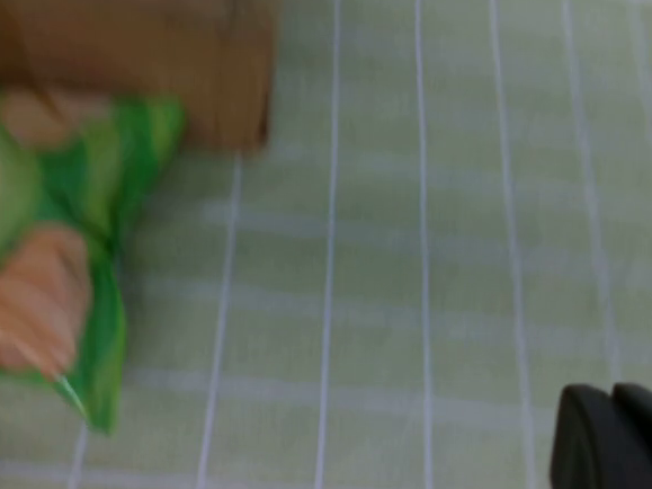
Q: Please report the distance between the lens and pixel column 307, row 275. No need to be exact.
A: About 13 inches.
Q: Please report the distance between the lens and pixel column 112, row 224. No need to be exact.
A: About 11 inches.
Q: Please report the distance between the lens and pixel column 220, row 196. No need to be exact.
A: About 13 inches.
Q: Please report the distance between the lens and pixel column 113, row 29. No need to be exact.
A: About 11 inches.
